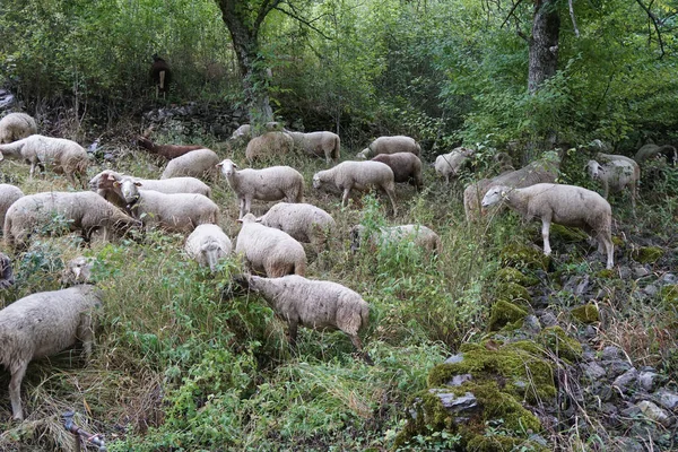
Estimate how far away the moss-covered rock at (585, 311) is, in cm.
612.5
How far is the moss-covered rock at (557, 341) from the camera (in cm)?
520.3
